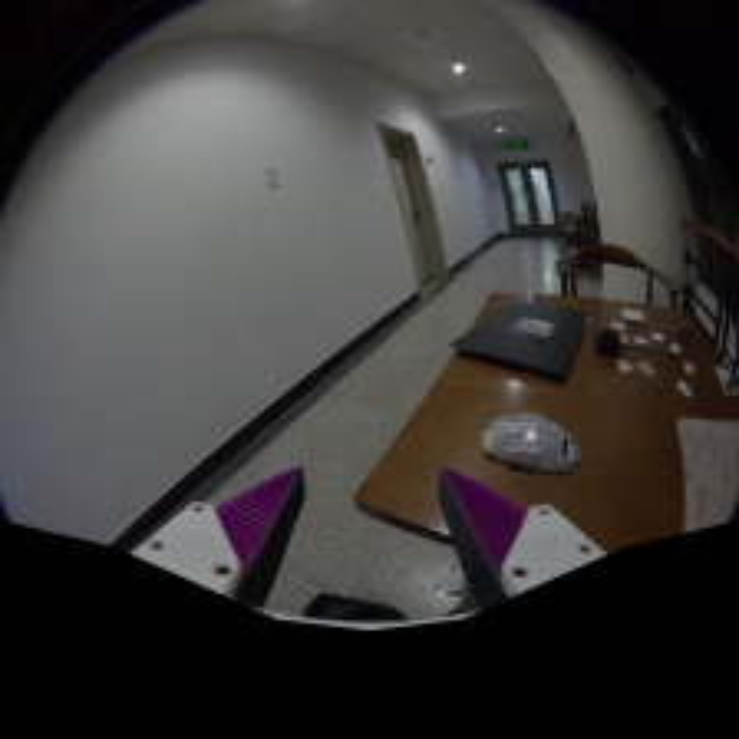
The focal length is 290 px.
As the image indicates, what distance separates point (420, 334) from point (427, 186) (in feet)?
7.150

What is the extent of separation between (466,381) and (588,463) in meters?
0.251

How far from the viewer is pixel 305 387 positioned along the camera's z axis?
2.090m

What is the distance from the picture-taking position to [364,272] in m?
2.452

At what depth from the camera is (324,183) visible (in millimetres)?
1887

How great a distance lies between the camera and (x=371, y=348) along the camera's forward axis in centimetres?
256.7

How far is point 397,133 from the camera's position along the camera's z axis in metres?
2.571

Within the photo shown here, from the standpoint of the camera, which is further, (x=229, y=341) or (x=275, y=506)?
(x=229, y=341)

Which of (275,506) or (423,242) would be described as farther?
(423,242)

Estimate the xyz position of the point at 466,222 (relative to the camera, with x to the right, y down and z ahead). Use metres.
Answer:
(1.689, -2.546, 4.387)

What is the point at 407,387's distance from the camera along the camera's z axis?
1911 millimetres

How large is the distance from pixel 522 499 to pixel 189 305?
1628 millimetres

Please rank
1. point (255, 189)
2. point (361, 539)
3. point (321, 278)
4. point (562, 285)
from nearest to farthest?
point (562, 285)
point (361, 539)
point (255, 189)
point (321, 278)

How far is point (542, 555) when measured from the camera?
63mm

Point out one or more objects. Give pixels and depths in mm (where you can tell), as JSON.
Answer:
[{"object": "brown wooden table", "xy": [447, 463]}, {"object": "grey computer mouse", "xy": [529, 440], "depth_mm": 286}, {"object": "white wall", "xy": [199, 265], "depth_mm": 1311}, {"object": "black mouse mat", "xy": [539, 334], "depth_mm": 505}]

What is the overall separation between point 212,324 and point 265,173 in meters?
1.050

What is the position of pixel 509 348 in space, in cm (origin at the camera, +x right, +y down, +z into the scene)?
(25.8, -3.8, 49.1)

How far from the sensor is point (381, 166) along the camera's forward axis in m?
2.367
